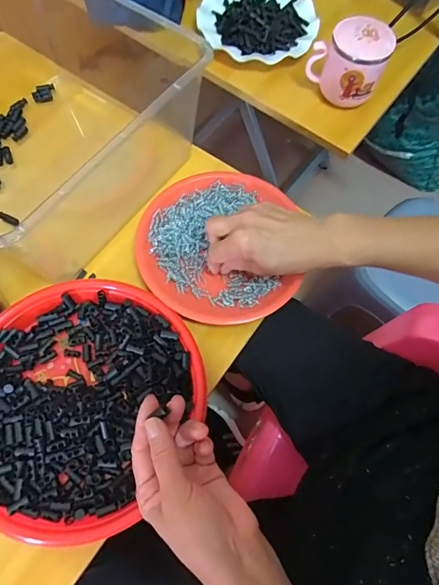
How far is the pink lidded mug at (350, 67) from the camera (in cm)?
52.7
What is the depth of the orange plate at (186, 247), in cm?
44.6
